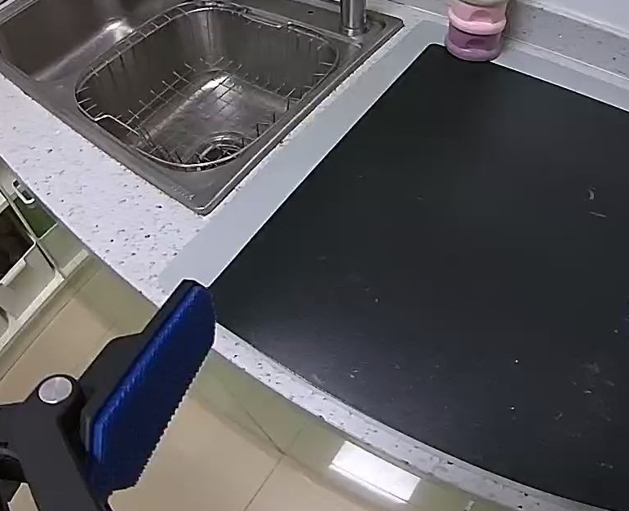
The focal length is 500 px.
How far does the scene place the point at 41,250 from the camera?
125.5 cm

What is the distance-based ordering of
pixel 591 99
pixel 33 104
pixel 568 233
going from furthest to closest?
1. pixel 33 104
2. pixel 591 99
3. pixel 568 233

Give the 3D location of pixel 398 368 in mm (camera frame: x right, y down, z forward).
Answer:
(60, 86, 370)

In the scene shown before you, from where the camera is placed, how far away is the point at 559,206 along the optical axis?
1.430 ft

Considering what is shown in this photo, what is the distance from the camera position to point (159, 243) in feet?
1.491

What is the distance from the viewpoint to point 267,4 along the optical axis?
701 mm

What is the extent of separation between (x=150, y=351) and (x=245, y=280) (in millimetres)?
331

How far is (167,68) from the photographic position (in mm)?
745

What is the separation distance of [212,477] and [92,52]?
3.174 ft

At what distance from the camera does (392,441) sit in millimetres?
340

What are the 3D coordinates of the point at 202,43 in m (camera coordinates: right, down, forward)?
(-0.191, -0.326, 0.743)

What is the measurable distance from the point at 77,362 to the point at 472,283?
124.1 centimetres

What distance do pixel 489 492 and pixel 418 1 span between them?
2.075 feet

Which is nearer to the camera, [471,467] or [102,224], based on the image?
[471,467]

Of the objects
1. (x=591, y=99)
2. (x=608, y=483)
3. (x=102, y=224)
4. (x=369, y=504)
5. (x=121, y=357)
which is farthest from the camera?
(x=369, y=504)

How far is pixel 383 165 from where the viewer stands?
485mm

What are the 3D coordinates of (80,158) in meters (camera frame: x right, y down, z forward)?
(-0.273, -0.095, 0.528)

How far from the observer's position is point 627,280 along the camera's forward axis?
38.2 cm

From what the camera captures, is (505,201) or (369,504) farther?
(369,504)

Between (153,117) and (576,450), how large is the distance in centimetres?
71.6

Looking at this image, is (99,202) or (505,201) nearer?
(505,201)

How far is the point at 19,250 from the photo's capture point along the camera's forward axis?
1267 mm

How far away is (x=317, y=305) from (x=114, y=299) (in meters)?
1.166
